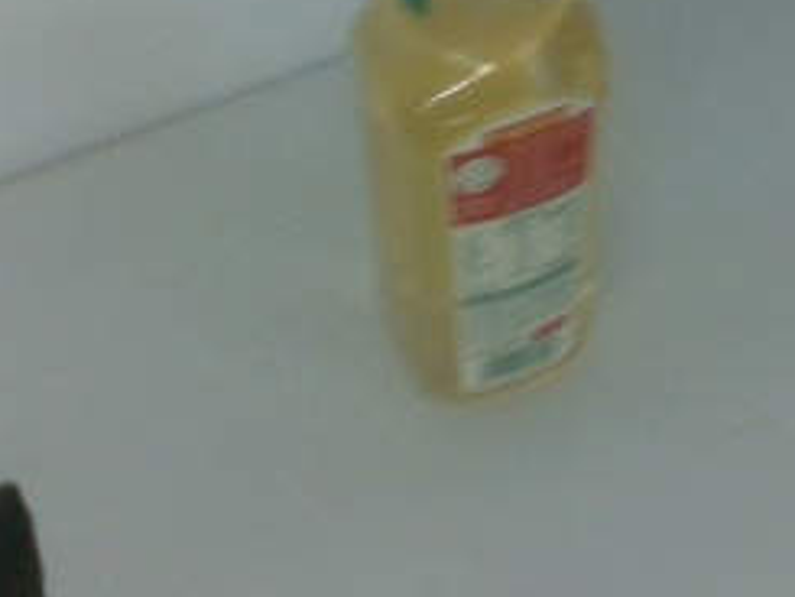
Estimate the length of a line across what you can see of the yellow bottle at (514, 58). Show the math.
Real span: about 6.1 cm
Edge pixels: (362, 75), (600, 50)
Span in pixels = sqrt((600 - 362)^2 + (75 - 50)^2) = 239 px
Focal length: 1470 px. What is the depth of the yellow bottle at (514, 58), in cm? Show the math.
Depth = focal length * real span / span in pixels = 1470 * 6.1 / 239 = 37.5 cm
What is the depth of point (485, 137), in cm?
36.9
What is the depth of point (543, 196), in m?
0.391
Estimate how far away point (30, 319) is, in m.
0.496
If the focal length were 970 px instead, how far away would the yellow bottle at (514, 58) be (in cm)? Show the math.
Depth = focal length * real span / span in pixels = 970 * 6.1 / 239 = 24.8 cm
